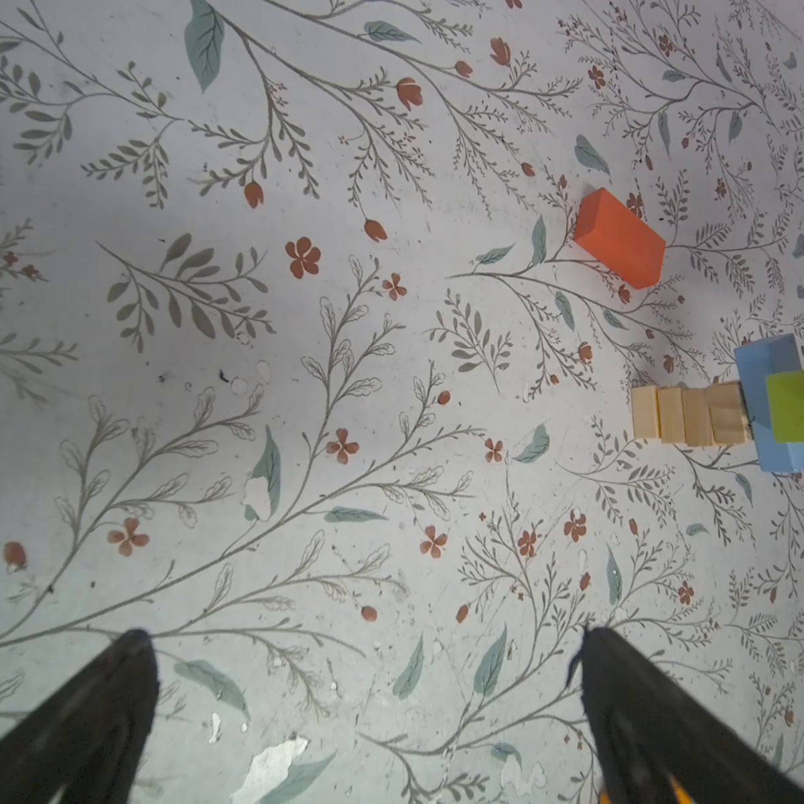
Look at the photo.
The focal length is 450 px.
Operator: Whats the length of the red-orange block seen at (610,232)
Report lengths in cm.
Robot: My estimate is 6.5 cm.
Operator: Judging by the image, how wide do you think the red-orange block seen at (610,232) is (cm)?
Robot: 3.5 cm or so.
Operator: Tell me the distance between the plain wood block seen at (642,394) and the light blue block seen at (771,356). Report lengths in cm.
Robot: Looks like 6.7 cm.
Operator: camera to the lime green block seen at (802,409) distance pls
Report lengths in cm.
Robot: It's about 19.9 cm away.
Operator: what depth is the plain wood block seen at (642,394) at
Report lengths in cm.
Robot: 27.7 cm from the camera.
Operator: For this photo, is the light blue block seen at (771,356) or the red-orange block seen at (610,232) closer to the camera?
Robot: Looks like the light blue block.
